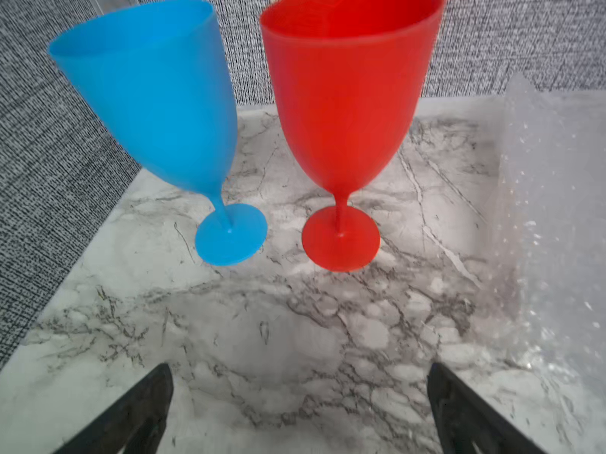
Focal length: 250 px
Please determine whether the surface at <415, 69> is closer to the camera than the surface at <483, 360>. yes
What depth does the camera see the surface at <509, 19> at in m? 0.350 m
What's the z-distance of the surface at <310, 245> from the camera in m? 0.237 m
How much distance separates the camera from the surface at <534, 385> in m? 0.164 m
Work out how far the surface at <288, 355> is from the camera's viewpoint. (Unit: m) 0.184 m
